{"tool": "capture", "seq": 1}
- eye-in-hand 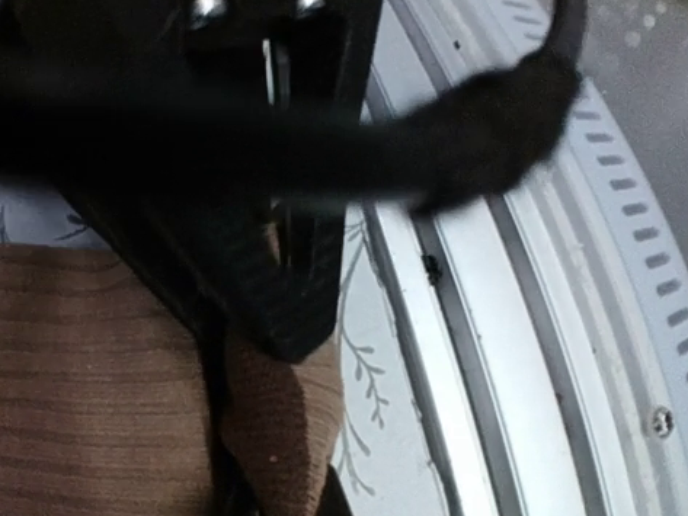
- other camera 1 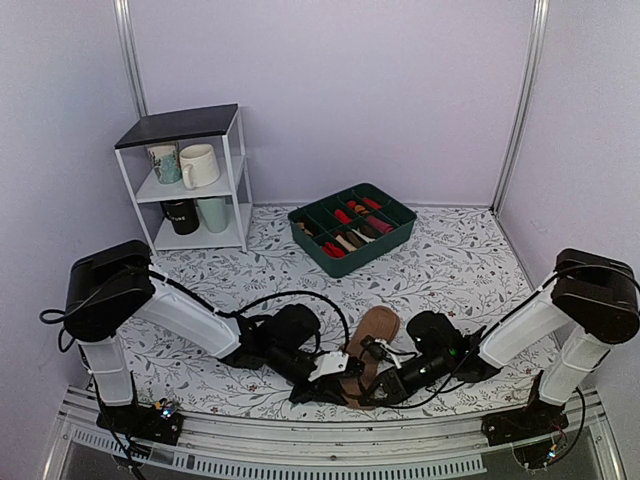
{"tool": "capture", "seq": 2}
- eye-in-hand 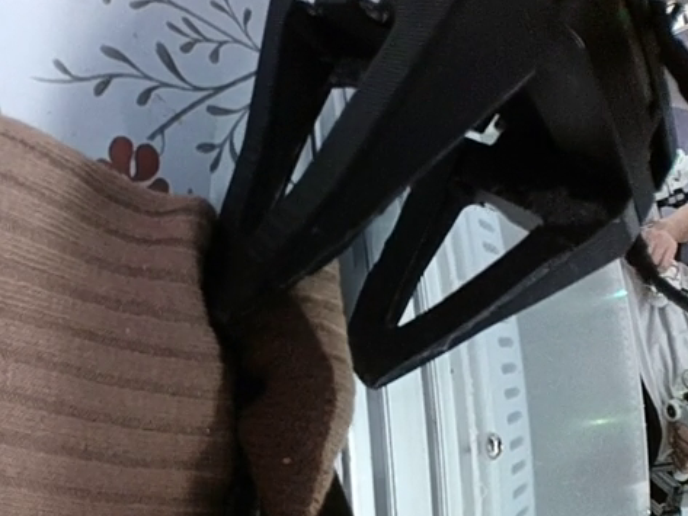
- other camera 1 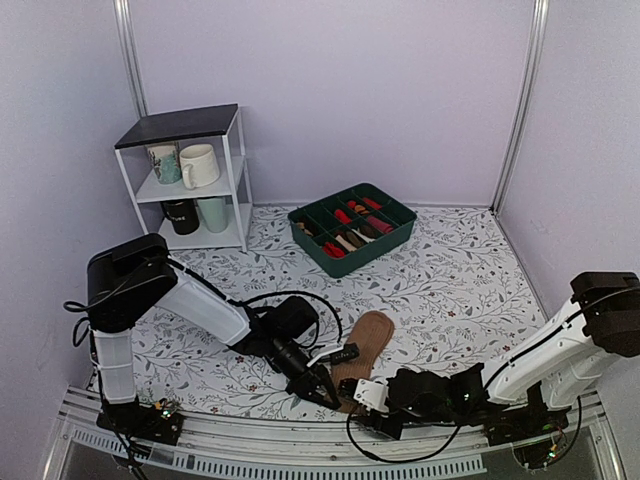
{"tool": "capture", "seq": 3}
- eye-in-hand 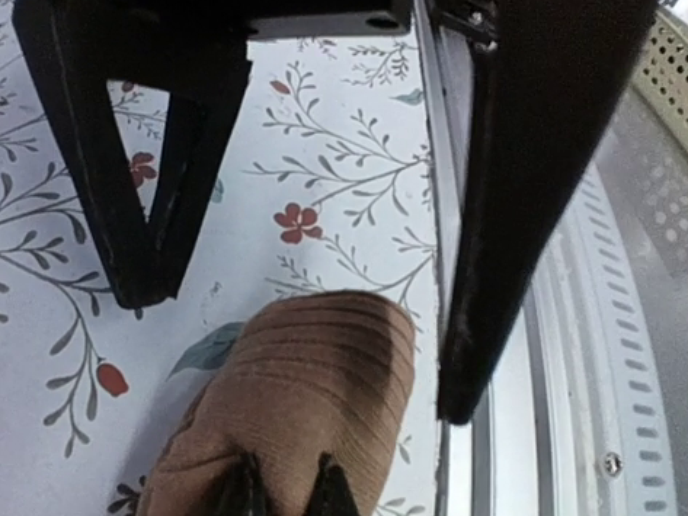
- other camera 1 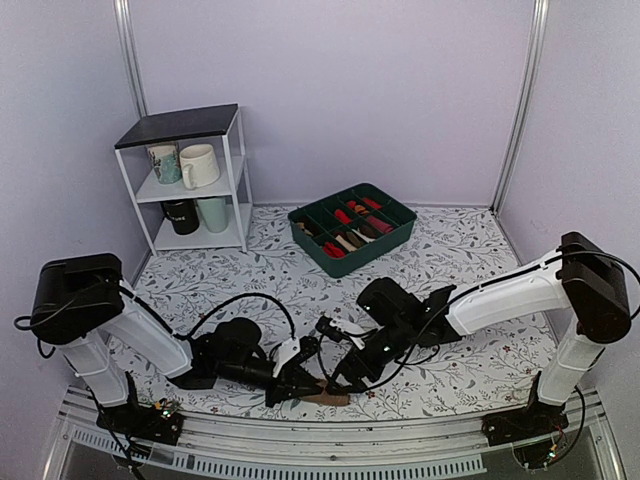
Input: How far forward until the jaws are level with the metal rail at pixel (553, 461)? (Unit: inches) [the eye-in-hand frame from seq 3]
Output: 1.5
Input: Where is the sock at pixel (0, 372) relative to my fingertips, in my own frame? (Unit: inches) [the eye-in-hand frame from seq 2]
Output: left 1.8, up 1.5 and back 0.4
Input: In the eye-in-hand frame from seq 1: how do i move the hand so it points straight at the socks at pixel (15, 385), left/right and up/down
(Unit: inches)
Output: left 2.4 and up 0.6
